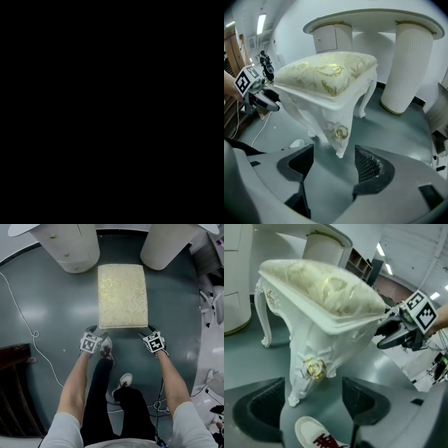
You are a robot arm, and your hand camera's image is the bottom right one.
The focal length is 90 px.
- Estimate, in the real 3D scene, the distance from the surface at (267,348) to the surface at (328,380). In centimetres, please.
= 38.8
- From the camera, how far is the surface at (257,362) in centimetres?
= 31.3
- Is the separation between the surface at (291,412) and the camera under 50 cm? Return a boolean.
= True
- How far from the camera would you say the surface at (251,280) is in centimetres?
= 48.4
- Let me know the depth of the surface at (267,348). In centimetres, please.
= 39.4
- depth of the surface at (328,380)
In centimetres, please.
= 43.7
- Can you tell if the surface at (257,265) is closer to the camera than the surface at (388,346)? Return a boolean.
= False
